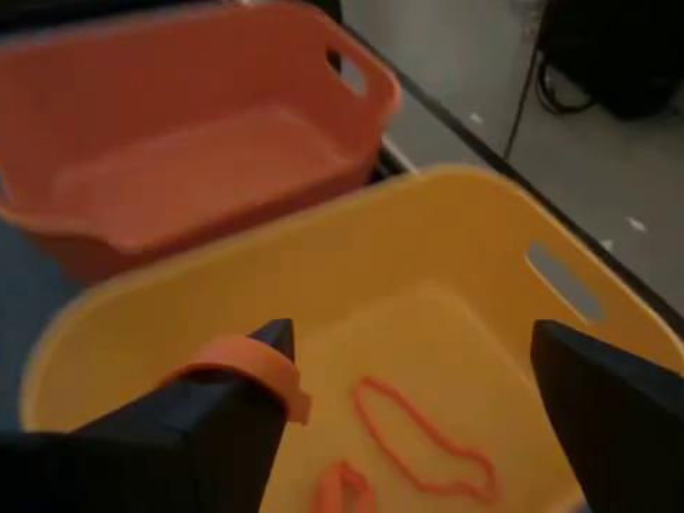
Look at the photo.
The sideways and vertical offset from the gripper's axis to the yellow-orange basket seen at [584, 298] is 0.085 meters to the right and 0.035 meters down.
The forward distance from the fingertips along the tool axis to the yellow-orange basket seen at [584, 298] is 0.095 meters.
